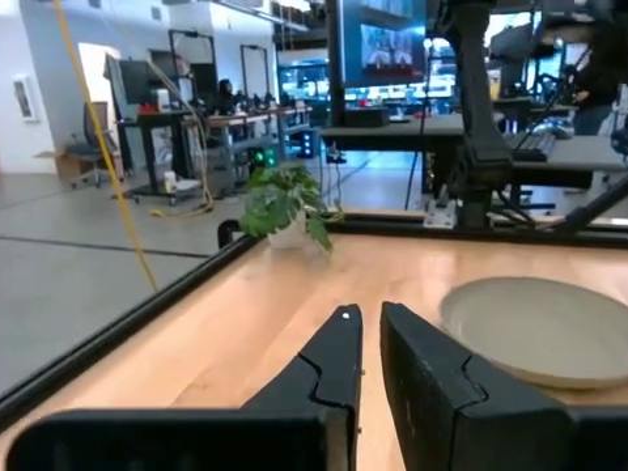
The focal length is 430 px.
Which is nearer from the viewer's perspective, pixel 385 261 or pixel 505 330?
pixel 505 330

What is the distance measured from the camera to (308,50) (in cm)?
501.7

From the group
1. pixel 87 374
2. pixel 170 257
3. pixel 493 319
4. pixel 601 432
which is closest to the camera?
pixel 601 432

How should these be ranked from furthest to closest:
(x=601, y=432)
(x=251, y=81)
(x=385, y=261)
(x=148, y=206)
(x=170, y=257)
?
(x=251, y=81) > (x=148, y=206) > (x=170, y=257) > (x=385, y=261) > (x=601, y=432)

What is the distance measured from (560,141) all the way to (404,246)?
37.38 inches

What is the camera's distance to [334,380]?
6.5 centimetres

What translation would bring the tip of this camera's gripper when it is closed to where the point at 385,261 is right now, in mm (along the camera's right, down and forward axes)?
(98, 20, 547)

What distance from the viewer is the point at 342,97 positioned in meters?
1.25

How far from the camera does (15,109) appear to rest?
5.29 meters

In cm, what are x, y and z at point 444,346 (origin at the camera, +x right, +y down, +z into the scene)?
(2.4, 2.1, 7.8)

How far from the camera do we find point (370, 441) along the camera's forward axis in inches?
12.41

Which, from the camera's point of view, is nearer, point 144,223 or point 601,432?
point 601,432

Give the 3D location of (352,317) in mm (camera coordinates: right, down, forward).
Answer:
(9, 18, 95)

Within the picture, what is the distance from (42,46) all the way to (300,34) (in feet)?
10.13

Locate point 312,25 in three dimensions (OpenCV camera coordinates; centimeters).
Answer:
(-2.2, -252.6, 510.4)

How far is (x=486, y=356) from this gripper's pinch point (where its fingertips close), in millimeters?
330

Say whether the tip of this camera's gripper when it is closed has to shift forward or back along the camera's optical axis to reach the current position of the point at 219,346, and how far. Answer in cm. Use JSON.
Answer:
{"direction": "forward", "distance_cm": 34.5}

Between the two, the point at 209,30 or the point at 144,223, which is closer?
the point at 144,223

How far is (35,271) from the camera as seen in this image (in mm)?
2939

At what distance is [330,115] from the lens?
129.0 centimetres

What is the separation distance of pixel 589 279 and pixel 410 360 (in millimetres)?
591

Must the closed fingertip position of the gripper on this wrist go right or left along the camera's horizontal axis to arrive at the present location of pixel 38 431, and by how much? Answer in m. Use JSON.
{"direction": "left", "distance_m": 0.037}

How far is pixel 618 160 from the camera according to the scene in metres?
1.02

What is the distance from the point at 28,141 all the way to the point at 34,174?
42.7 centimetres

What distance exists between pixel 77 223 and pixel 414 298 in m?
4.21

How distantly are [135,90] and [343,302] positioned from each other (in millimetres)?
4350

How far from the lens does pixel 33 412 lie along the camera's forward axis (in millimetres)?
369
